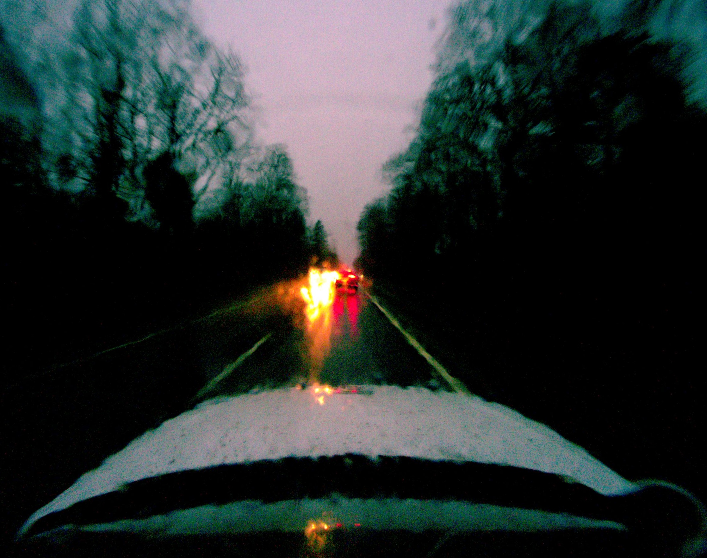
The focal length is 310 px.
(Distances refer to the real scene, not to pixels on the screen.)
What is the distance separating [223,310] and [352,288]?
9907mm

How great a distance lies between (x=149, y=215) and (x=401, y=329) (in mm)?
19333

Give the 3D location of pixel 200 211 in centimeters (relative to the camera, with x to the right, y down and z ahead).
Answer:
(-1331, -576, 2598)

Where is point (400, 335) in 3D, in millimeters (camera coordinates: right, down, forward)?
(1150, 1338, 7523)

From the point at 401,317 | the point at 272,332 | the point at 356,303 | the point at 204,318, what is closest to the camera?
the point at 272,332

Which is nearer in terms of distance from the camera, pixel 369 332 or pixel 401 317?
pixel 369 332

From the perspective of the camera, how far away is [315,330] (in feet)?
25.6

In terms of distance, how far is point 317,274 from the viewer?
143 ft

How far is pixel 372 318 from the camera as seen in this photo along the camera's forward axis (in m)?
9.71

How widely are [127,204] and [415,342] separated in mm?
16666

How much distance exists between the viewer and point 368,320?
966cm

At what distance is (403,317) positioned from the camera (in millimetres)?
10106

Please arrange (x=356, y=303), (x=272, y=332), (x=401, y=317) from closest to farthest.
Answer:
(x=272, y=332) → (x=401, y=317) → (x=356, y=303)

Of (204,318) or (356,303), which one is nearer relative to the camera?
(204,318)

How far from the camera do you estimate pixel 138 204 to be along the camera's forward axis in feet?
50.9

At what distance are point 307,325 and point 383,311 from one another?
165 inches

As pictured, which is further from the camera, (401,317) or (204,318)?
(204,318)

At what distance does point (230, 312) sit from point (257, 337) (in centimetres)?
687

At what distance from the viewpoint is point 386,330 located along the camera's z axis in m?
7.69

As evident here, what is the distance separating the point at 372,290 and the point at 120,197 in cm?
1545

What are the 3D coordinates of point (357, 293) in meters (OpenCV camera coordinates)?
(0.28, 0.96, 21.07)

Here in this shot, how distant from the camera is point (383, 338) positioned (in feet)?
23.0

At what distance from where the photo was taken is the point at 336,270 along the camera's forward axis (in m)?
21.1
